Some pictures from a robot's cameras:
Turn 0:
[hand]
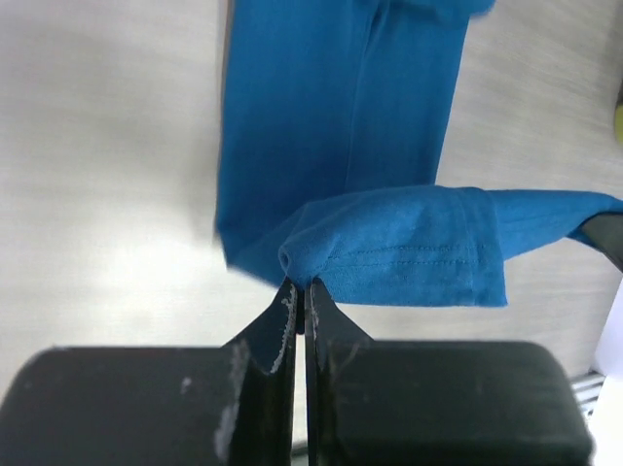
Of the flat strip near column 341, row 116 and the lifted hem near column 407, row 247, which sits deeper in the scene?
flat strip

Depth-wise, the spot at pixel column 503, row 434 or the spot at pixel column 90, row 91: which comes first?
spot at pixel column 503, row 434

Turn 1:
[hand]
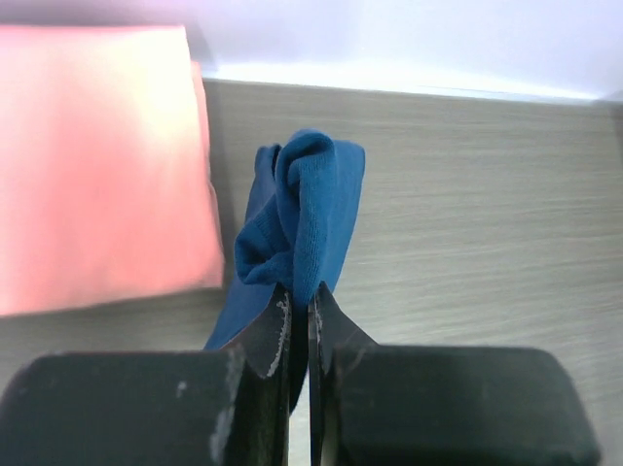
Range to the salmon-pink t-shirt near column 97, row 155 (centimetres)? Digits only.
30.4

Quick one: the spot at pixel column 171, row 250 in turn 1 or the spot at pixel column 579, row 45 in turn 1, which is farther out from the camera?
spot at pixel column 579, row 45 in turn 1

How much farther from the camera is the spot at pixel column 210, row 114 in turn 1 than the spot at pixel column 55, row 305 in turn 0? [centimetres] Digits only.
17.5

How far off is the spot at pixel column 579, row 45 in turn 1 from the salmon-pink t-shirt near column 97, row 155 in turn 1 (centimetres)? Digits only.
53.9

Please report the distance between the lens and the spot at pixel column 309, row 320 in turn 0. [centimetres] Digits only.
9.9

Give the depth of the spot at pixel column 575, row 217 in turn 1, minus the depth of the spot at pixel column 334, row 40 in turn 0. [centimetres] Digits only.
27.1

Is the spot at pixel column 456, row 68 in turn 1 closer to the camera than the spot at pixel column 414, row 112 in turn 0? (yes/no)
No

